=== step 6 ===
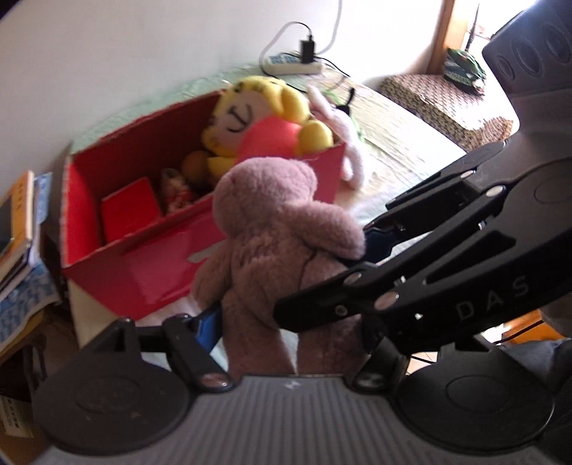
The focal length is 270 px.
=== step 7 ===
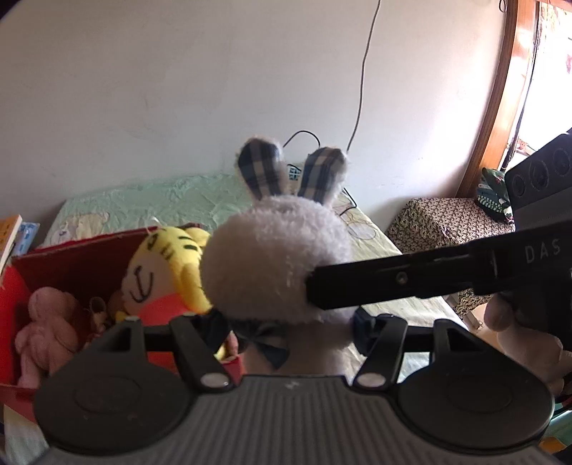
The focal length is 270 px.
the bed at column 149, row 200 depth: 22.6 inches
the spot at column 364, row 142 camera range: 33.7 inches
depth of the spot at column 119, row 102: 19.0 inches
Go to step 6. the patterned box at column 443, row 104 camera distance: 36.3 inches
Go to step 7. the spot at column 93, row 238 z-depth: 10.7 inches
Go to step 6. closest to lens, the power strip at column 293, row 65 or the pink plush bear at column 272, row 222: The pink plush bear
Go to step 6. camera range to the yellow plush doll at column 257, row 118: 11.0 inches
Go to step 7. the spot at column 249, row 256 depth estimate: 4.3 inches
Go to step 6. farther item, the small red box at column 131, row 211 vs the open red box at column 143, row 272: The small red box
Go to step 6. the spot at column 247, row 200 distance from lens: 5.1 inches
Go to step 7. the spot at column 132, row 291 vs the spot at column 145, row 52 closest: The spot at column 132, row 291
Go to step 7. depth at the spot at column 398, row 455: 1.4 inches
